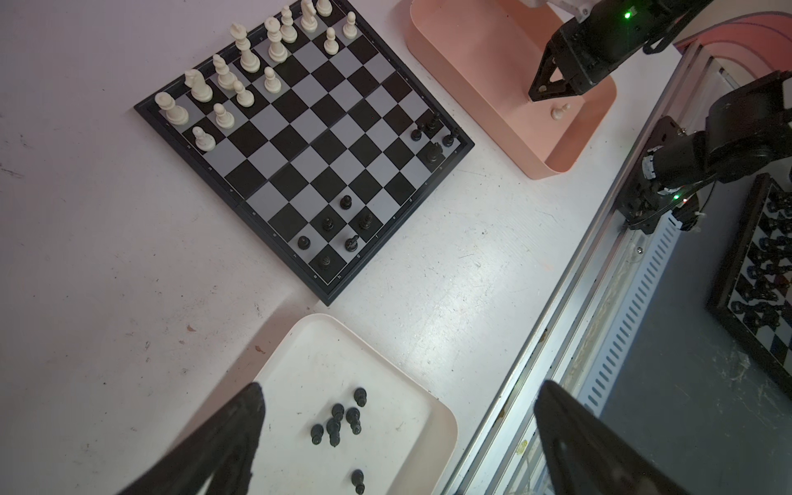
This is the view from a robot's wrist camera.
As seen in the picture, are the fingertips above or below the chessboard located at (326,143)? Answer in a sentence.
In the picture, the fingertips are below the chessboard located at (326,143).
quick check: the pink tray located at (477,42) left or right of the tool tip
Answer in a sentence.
To reach the pink tray located at (477,42), the hand has to go right.
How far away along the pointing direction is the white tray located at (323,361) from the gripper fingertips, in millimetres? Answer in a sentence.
Projected onto the approach axis, the distance from the fingertips to the white tray located at (323,361) comes to 140mm.
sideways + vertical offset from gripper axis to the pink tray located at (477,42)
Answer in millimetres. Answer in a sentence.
To line the gripper up with the pink tray located at (477,42) in its own frame, it should move 117mm to the right and 150mm up.
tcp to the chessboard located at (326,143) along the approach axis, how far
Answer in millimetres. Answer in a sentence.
Looking down the gripper's axis, the fingertips are behind the chessboard located at (326,143) by 249mm.
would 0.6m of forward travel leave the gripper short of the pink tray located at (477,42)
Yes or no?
no
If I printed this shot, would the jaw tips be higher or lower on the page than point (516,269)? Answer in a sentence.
In the shot, the jaw tips appear lower than point (516,269).
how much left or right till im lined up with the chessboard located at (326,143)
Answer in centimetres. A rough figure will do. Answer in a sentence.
The off-center distance of the chessboard located at (326,143) from the gripper centerline is 7cm to the left.
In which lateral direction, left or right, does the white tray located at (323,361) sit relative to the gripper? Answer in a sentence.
In the photo, the white tray located at (323,361) is found to the left of the gripper.
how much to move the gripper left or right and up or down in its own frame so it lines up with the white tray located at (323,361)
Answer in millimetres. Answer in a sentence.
To center the white tray located at (323,361) on the tool axis, the gripper moves 73mm to the left and 138mm down.
